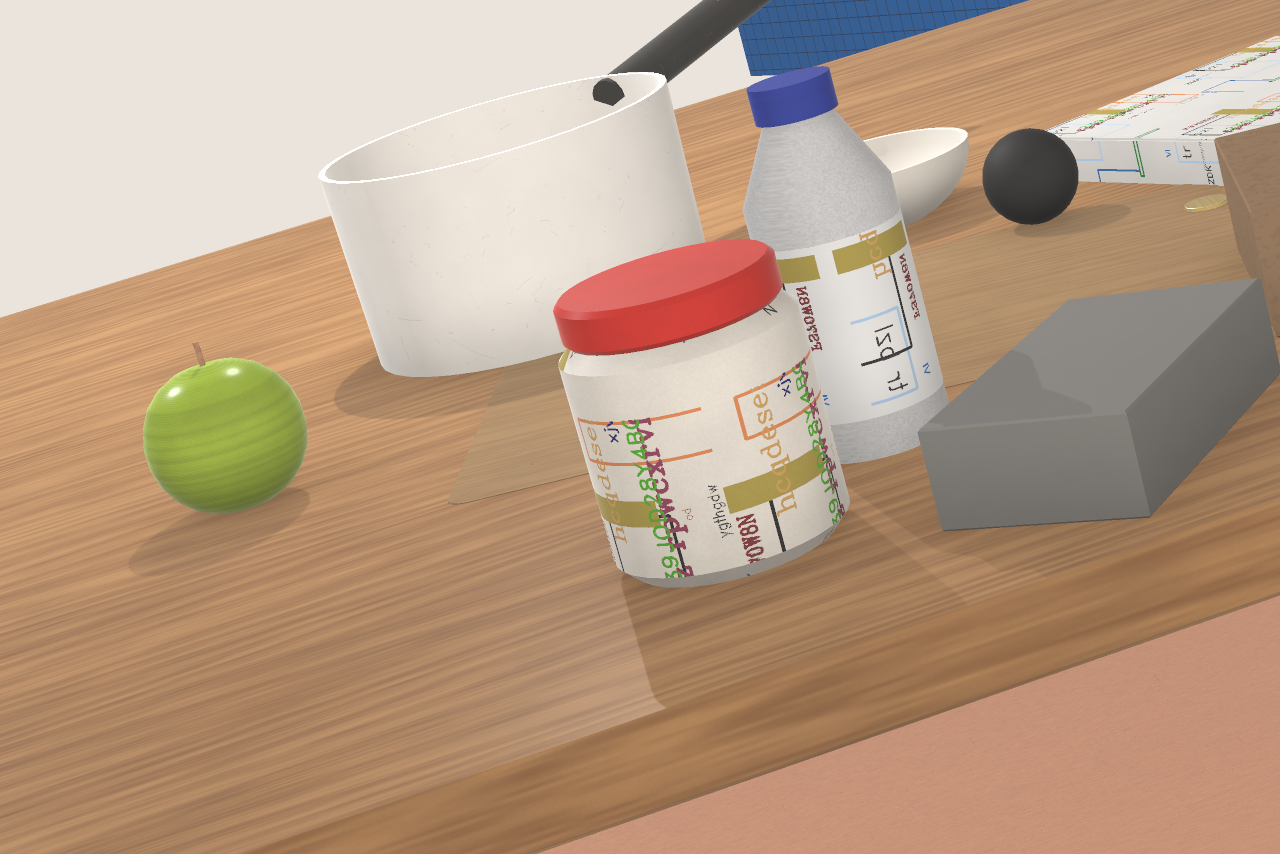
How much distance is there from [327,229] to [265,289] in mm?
144

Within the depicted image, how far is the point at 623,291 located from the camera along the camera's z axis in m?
0.923

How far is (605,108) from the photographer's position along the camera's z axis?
55.28 inches

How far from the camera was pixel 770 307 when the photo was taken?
917 millimetres

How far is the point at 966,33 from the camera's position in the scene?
182.4cm

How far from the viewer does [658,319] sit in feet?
2.944

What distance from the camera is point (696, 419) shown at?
90.3cm

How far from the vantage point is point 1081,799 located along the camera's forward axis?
2.434 m

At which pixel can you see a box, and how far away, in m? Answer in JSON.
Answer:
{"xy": [1101, 407], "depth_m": 0.875}

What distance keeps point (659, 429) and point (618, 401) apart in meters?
0.016

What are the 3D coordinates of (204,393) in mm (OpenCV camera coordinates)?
(-175, -13, 1144)

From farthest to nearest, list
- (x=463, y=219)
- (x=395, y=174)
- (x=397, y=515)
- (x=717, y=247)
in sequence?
1. (x=395, y=174)
2. (x=463, y=219)
3. (x=397, y=515)
4. (x=717, y=247)

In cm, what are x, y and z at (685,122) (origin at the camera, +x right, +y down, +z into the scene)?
(2.9, -19.1, 178.8)

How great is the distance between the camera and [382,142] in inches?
55.15

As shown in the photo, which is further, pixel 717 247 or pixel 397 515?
pixel 397 515

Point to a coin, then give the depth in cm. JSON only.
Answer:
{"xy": [1206, 203], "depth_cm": 122.1}

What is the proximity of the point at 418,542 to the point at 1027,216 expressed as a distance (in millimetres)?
352

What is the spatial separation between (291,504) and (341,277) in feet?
1.496

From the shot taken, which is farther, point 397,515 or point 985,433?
point 397,515
